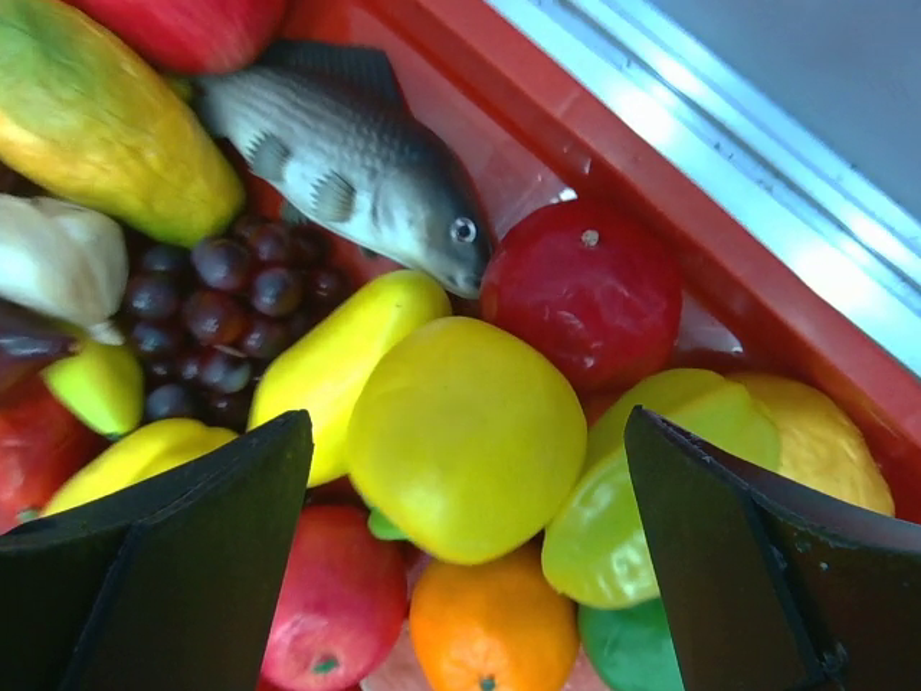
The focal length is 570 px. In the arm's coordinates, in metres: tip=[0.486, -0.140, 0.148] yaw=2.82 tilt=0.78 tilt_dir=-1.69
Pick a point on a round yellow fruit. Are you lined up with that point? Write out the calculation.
Round yellow fruit: pixel (446, 468)
Where the gripper would land if lowered vertically: (474, 413)
Gap right in the image: about -0.008 m
Gap up in the image: about -0.015 m
Image right, in the arm's axes = (cos(yaw), sin(yaw)) = (cos(2.82), sin(2.82)) = (-0.949, 0.316)
Image up, in the arm's axes = (-sin(yaw), cos(yaw)) = (-0.316, -0.949)
Move = gap right * image right + gap up * image up = -0.008 * (-0.949, 0.316) + (-0.015) * (-0.316, -0.949) = (0.012, 0.012) m
New position = tip + move = (0.486, -0.140) + (0.012, 0.012) = (0.498, -0.128) m
Distance to move = sqrt(0.012^2 + 0.012^2) = 0.017 m
Lined up (within 0.02 m)? 0.017 < 0.02, so yes
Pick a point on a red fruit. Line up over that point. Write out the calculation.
Red fruit: pixel (582, 295)
Where the gripper would land if lowered vertically: (474, 413)
Gap right in the image: about 0.028 m
Gap up in the image: about 0.033 m
Image right, in the arm's axes = (cos(yaw), sin(yaw)) = (cos(2.82), sin(2.82)) = (-0.949, 0.316)
Image up, in the arm's axes = (-sin(yaw), cos(yaw)) = (-0.316, -0.949)
Move = gap right * image right + gap up * image up = 0.028 * (-0.949, 0.316) + 0.033 * (-0.316, -0.949) = (-0.037, -0.022) m
New position = tip + move = (0.486, -0.140) + (-0.037, -0.022) = (0.449, -0.162) m
Distance to move = sqrt((-0.037)^2 + (-0.022)^2) = 0.043 m
Lined up before the move (within 0.02 m)? 0.043 >= 0.02, so no
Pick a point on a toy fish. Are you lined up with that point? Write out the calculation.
Toy fish: pixel (351, 164)
Where the gripper would land if lowered vertically: (474, 413)
Gap right in the image: about -0.061 m
Gap up in the image: about 0.083 m
Image right, in the arm's axes = (cos(yaw), sin(yaw)) = (cos(2.82), sin(2.82)) = (-0.949, 0.316)
Image up, in the arm's axes = (-sin(yaw), cos(yaw)) = (-0.316, -0.949)
Move = gap right * image right + gap up * image up = -0.061 * (-0.949, 0.316) + 0.083 * (-0.316, -0.949) = (0.032, -0.098) m
New position = tip + move = (0.486, -0.140) + (0.032, -0.098) = (0.518, -0.238) m
Distance to move = sqrt(0.032^2 + (-0.098)^2) = 0.103 m
Lined up (within 0.02 m)? 0.103 >= 0.02, so no
